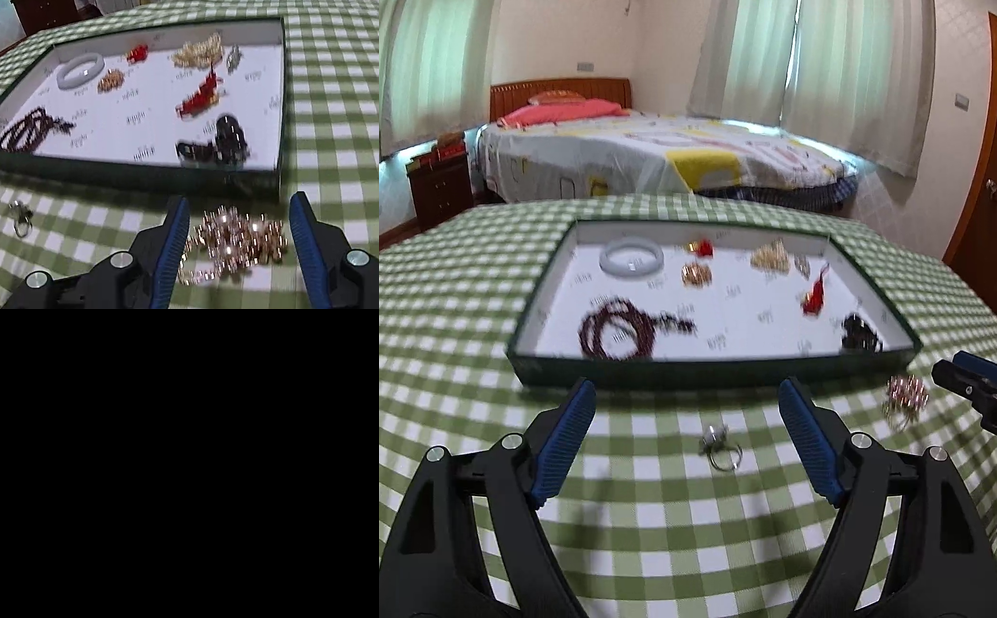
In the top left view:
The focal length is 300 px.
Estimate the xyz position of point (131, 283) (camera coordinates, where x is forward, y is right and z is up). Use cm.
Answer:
(7.8, -1.8, -3.6)

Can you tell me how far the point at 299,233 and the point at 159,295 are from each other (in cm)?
5.4

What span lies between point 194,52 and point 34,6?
6.896 ft

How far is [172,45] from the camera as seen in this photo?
0.34 meters

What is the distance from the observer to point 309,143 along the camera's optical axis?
0.21 meters

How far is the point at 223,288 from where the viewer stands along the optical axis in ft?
0.50

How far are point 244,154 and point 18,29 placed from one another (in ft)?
8.73

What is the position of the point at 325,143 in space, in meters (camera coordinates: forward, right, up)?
(0.202, 0.100, 0.007)

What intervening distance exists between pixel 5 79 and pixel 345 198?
1.773 ft

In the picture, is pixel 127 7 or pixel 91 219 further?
pixel 127 7

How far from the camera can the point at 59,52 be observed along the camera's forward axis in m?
0.40

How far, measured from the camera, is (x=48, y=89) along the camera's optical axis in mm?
360

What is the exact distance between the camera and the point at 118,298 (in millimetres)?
68

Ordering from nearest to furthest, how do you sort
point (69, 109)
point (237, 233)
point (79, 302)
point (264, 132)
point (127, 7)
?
point (79, 302)
point (237, 233)
point (264, 132)
point (69, 109)
point (127, 7)

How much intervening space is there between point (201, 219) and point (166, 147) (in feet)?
0.24

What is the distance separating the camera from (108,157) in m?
0.24

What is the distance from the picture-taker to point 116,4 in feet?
3.47

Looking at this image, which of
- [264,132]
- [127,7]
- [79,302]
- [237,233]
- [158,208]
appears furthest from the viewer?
[127,7]

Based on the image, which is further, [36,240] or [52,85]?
[52,85]

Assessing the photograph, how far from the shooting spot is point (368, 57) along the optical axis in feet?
0.86

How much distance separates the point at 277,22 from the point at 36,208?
30.0 cm

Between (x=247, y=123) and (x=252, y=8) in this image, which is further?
(x=252, y=8)

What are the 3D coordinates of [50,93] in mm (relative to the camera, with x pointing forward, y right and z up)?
(350, -185, 74)
